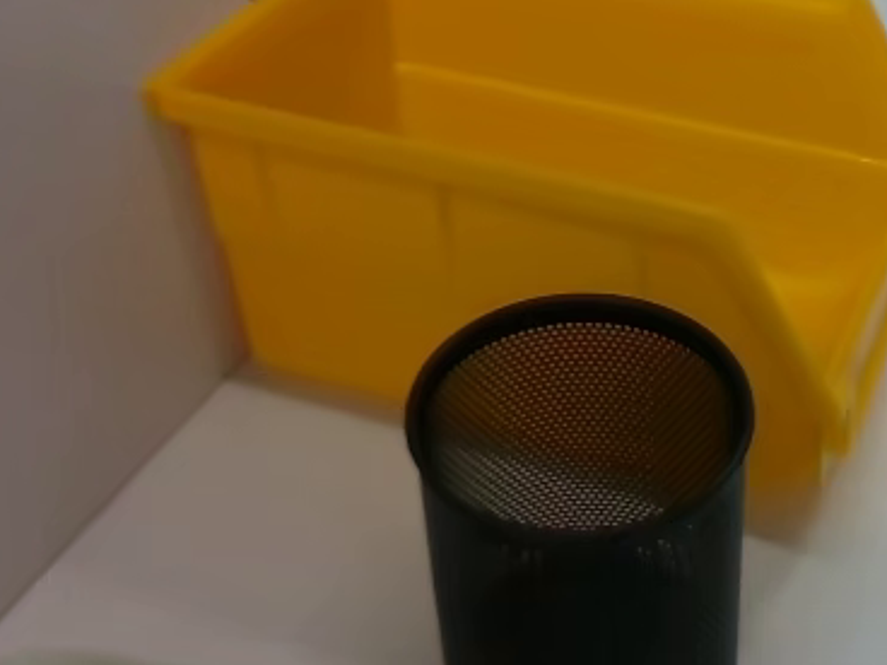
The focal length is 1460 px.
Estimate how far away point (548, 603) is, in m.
0.33
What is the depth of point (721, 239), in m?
0.39
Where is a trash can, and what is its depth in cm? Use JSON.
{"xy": [582, 427], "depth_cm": 40.5}
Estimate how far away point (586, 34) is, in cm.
52.1
